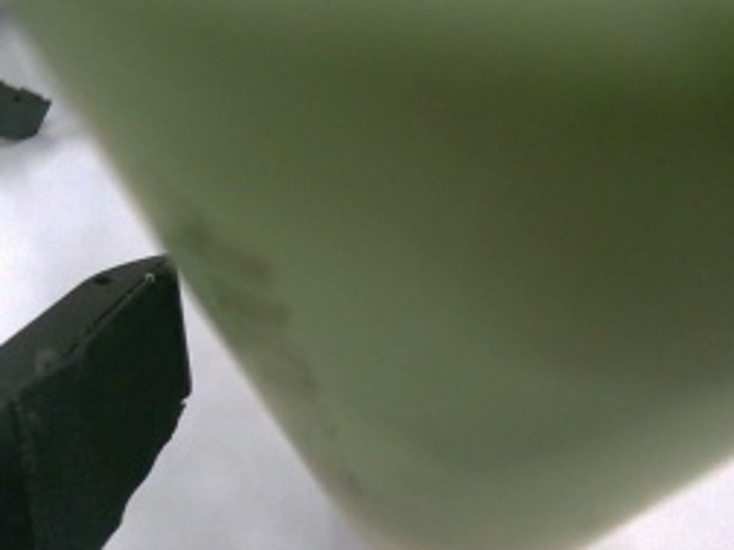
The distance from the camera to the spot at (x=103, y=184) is 251 mm.
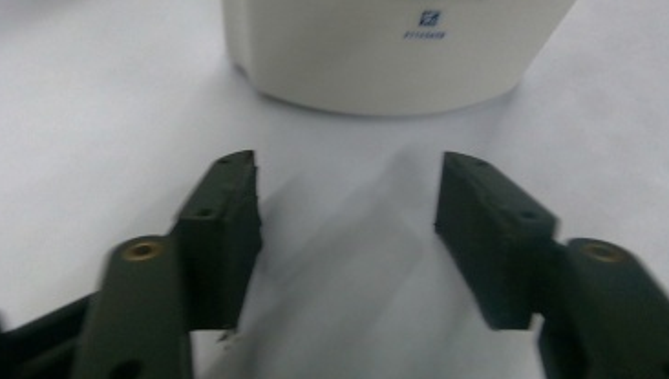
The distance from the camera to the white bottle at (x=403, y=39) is 99 mm.
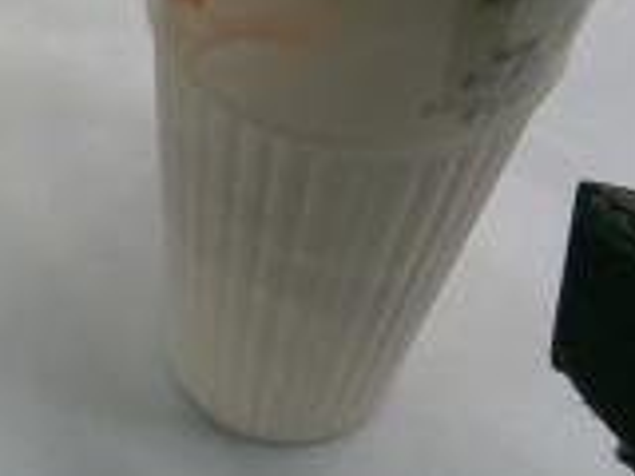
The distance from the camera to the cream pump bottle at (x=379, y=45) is 97 mm.
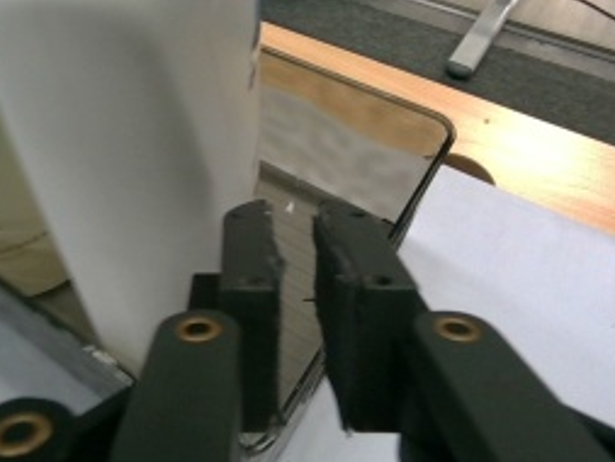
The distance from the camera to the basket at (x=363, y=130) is 247 mm.
